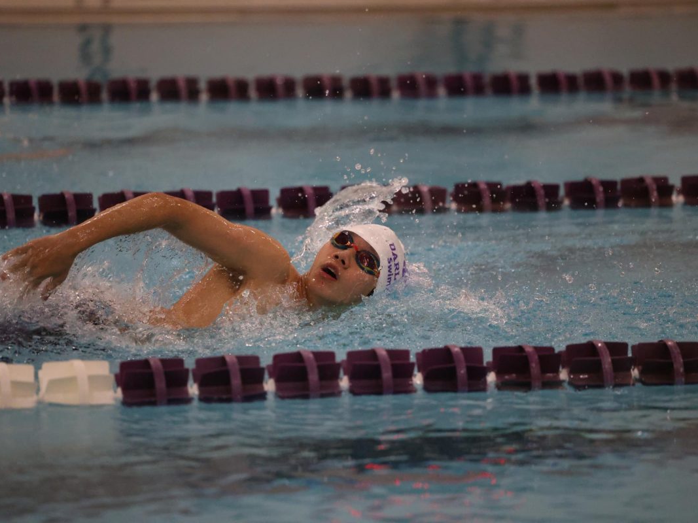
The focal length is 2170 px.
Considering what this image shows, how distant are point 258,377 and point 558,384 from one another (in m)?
1.02

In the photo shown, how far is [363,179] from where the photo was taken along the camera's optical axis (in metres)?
12.3

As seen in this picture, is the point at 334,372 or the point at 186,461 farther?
the point at 334,372

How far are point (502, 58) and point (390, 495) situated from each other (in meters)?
13.1

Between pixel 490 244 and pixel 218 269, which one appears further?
pixel 490 244

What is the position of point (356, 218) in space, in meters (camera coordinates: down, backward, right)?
(-0.19, -9.62, 0.03)

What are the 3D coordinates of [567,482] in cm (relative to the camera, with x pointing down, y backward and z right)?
(59, -582, 59)

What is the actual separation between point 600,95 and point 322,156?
403 centimetres

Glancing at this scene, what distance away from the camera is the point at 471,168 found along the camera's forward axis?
1301cm

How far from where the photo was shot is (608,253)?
33.4 feet

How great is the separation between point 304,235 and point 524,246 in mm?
1100

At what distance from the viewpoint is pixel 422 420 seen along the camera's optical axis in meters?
6.64

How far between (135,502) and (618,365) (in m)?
2.39

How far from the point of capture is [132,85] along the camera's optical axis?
52.4 feet

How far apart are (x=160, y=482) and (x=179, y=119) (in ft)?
31.3

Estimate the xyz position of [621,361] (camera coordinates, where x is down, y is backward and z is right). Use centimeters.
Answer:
(34, -734, 92)

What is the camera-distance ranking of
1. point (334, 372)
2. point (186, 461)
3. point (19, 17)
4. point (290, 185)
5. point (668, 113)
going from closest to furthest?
point (186, 461) → point (334, 372) → point (290, 185) → point (668, 113) → point (19, 17)

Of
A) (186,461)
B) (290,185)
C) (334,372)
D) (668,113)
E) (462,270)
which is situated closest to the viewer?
(186,461)

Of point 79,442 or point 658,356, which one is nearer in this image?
point 79,442

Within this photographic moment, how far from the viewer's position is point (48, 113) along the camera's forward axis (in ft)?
49.9

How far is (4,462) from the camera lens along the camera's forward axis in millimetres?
5905

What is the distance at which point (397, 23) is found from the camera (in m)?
21.2

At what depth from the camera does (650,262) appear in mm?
9845
